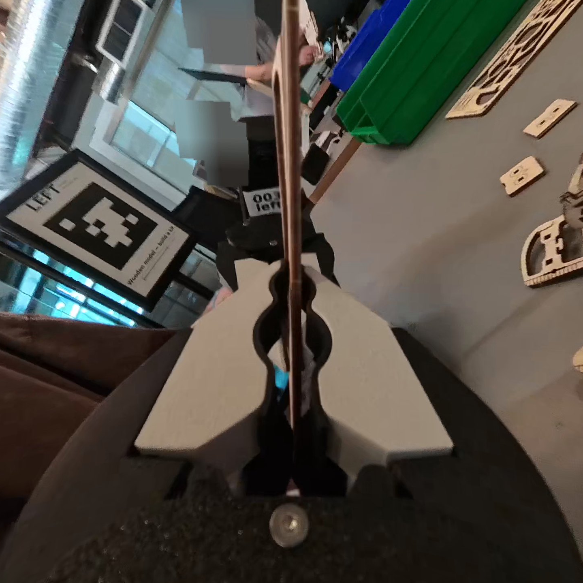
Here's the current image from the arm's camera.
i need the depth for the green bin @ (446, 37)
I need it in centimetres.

43.1 centimetres

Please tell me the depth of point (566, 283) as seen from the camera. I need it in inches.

6.9 inches

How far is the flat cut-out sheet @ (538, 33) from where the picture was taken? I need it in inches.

13.6 inches

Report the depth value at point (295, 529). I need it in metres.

0.052 metres

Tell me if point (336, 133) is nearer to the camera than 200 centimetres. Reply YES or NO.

YES

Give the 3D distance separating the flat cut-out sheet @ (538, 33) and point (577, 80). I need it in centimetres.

14.1 centimetres

